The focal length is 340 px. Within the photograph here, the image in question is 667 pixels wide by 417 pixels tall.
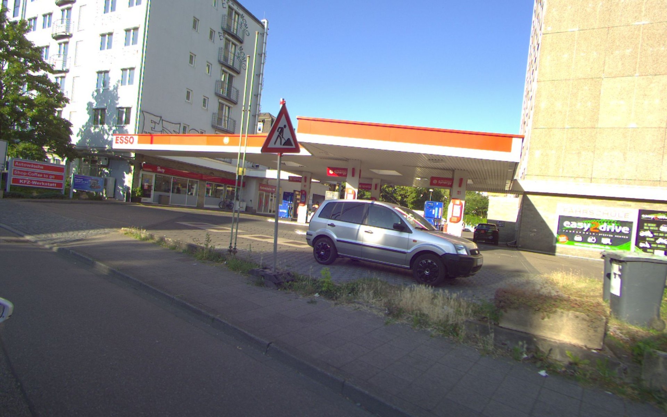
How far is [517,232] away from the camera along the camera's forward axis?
2596cm

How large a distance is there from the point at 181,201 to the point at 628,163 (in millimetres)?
30220

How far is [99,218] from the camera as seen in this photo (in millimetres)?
14714

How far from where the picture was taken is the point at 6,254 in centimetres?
672

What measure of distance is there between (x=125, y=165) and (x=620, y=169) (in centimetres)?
3145

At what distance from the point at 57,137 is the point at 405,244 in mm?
26570

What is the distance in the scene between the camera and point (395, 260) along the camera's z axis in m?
6.92

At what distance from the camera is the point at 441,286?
670cm

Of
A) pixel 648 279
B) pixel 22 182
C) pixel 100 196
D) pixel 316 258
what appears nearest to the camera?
pixel 648 279

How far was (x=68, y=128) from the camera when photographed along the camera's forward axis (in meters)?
25.0

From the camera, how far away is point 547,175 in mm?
20463

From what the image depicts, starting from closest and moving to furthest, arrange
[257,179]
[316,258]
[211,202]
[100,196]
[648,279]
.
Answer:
[648,279] < [316,258] < [100,196] < [211,202] < [257,179]

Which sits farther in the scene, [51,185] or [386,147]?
[51,185]

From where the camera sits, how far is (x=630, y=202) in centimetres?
1874

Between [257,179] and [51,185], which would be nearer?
[51,185]

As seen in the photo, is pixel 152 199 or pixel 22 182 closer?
pixel 22 182

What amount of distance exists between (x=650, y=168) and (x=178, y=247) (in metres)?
23.3

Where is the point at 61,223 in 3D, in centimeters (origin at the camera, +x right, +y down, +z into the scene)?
(-898, 19, 1126)

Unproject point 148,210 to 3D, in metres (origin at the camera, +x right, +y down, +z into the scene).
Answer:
(-11.66, -0.46, 21.38)

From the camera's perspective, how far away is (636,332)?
4.79 metres

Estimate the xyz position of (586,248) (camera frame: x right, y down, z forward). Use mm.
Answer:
(14349, 1687, 19544)

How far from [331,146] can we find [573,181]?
15.5 metres

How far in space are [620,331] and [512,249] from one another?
18024 millimetres
